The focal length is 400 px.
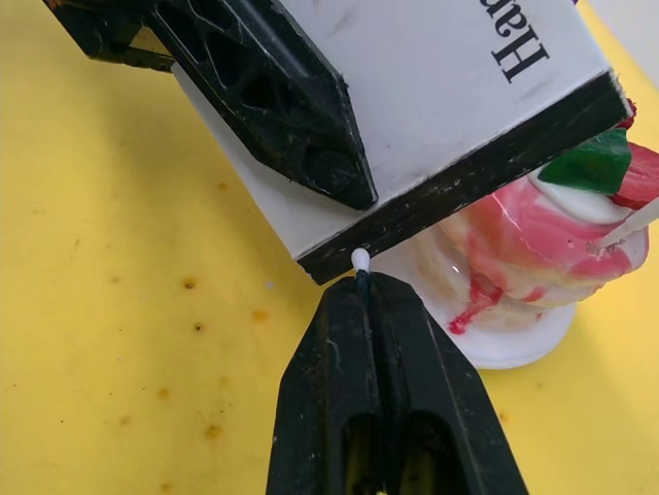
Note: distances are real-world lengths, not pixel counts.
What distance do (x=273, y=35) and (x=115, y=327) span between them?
0.109m

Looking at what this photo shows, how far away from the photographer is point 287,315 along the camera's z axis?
15.8cm

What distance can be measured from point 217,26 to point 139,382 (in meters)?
0.111

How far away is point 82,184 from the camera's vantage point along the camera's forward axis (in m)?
0.160

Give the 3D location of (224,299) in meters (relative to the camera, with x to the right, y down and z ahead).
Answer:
(-0.040, 0.020, 0.154)

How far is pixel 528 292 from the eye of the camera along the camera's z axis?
0.459 feet

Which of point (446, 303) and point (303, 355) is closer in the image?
point (303, 355)

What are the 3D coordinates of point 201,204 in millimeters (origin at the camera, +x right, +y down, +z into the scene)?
(-54, -17, 170)

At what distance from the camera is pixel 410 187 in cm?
10.0

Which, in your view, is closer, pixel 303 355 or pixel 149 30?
pixel 303 355

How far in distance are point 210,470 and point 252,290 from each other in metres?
0.063

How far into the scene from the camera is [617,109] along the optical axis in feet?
0.282

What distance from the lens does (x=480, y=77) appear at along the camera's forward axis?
0.088 m

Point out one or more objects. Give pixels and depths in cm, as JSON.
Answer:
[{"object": "match", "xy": [359, 267], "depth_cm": 10.9}]

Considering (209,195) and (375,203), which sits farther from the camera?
(209,195)

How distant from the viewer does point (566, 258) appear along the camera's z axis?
5.02 inches

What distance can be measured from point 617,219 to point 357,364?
11.2 cm

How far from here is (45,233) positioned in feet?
0.484
